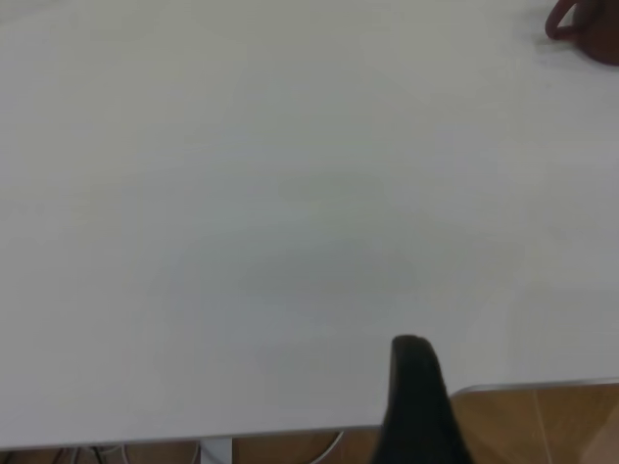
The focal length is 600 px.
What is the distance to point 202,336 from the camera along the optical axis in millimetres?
468

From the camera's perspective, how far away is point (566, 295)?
0.478 meters

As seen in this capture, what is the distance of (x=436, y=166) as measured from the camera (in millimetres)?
533

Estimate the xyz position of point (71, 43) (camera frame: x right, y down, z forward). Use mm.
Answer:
(-235, -187, 605)

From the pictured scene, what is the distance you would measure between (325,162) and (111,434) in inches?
11.07

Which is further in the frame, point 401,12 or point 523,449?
point 523,449

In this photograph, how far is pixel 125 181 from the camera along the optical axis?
53.1 centimetres

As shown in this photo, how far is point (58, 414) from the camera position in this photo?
44.7 centimetres

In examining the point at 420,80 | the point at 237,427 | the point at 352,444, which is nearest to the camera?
the point at 237,427

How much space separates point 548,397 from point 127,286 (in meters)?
1.019

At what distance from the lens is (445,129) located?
1.808ft

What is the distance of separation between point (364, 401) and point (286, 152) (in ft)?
0.756

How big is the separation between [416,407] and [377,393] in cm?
36.5

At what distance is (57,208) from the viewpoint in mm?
521

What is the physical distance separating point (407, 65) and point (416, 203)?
154mm

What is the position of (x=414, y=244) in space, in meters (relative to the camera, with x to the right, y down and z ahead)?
(0.088, 0.010, 0.500)

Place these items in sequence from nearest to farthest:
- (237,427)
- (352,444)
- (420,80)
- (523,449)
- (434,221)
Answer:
(237,427) → (434,221) → (420,80) → (352,444) → (523,449)

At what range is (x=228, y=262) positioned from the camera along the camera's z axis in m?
0.495

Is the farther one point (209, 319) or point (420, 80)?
point (420, 80)

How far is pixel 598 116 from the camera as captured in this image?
55.4 centimetres

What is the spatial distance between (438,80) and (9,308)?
0.426m

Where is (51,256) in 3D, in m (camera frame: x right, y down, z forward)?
(-0.212, 0.021, 0.501)
